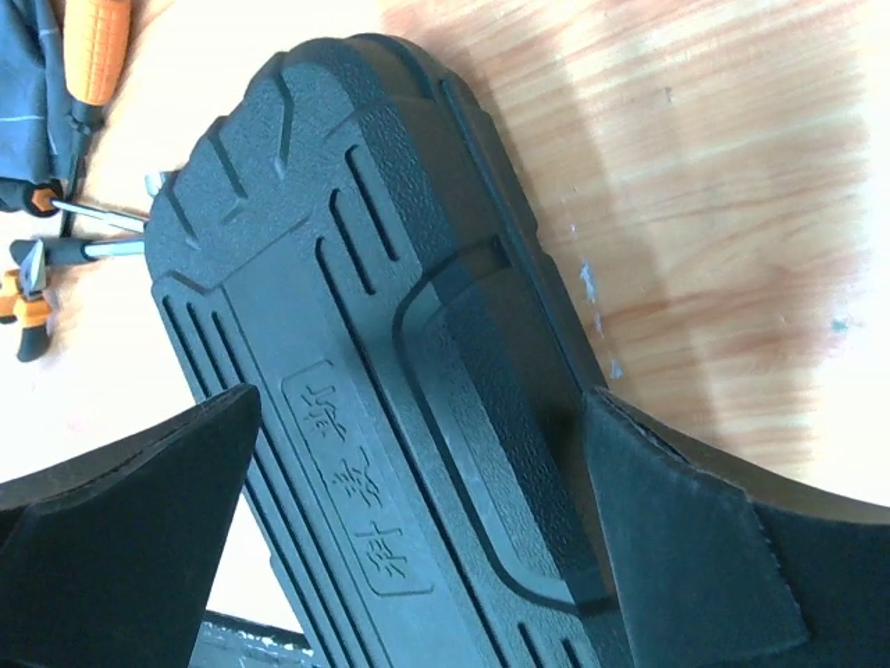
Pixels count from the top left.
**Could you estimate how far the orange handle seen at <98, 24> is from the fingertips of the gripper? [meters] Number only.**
0.253

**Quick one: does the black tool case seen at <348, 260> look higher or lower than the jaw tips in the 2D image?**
higher

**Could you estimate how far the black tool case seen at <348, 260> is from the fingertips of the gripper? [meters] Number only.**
0.043

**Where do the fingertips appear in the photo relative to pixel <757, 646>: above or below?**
above

